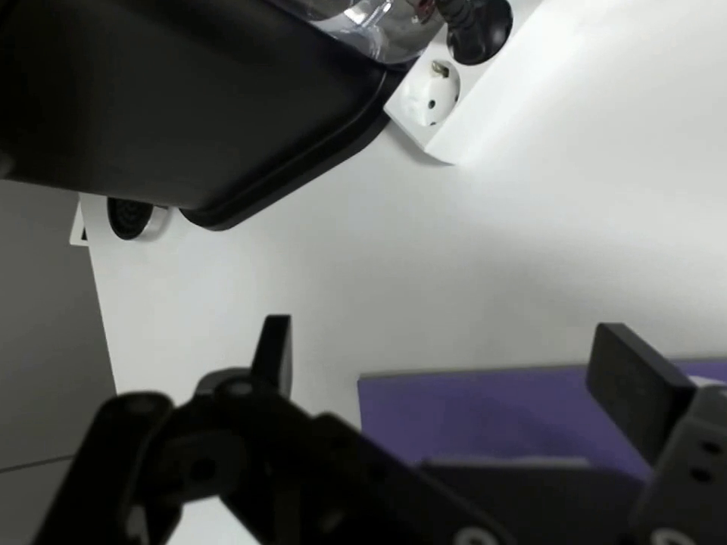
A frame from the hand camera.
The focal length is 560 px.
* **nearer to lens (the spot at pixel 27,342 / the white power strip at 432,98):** The white power strip at 432,98
